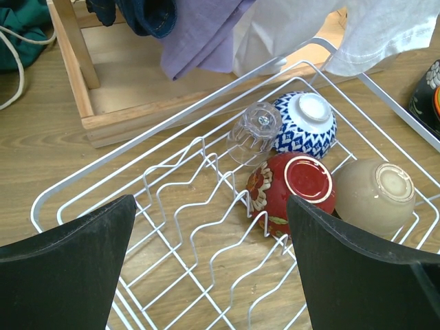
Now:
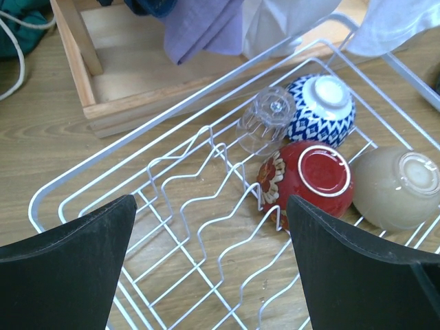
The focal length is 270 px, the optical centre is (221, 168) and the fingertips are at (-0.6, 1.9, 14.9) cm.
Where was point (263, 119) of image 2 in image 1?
[252, 131]
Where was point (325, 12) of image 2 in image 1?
[307, 36]
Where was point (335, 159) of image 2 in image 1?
[317, 168]
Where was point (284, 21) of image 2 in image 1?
[270, 44]
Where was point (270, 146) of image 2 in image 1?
[258, 157]
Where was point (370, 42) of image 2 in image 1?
[346, 64]
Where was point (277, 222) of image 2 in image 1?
[265, 228]
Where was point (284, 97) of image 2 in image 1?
[271, 112]
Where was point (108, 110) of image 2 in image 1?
[105, 121]
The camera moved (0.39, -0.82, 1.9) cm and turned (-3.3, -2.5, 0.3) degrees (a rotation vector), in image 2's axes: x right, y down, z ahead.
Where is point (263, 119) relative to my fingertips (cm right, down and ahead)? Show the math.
Match in image 1: (252, 131)
Lens distortion: small
Without the rotation = (252, 131) rotated by (3.3, 2.5, -0.3) degrees = (264, 115)
Disparity in y = 115 - 119 = -4 px, too small to triangulate
Depth by eye ≈ 29.6 cm
Right of the camera = (x - centre x) * depth / focal length = (263 - 221) * 29.6 / 270 = 4.6 cm
Down from the camera = (y - centre y) * depth / focal length = (119 - 168) * 29.6 / 270 = -5.4 cm
Offset = (right, down, depth) - fingertips = (4.6, -5.4, 29.6) - (-0.6, 1.9, 14.9) = (5.2, -7.3, 14.7) cm
Is that point where the fingertips would close? no
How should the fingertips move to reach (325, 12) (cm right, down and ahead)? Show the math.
Match in image 1: (307, 36)
Lens distortion: small
Without the rotation = (307, 36) rotated by (3.3, 2.5, -0.3) degrees = (322, 13)
Disparity in x = 322 - 325 = -3 px, too small to triangulate
Depth by eye ≈ 27.1 cm
Right of the camera ≈ 10.6 cm
Down from the camera ≈ -15.9 cm
Offset = (right, down, depth) - fingertips = (10.6, -15.9, 27.1) - (-0.6, 1.9, 14.9) = (11.2, -17.8, 12.2) cm
Is that point where the fingertips would close? no
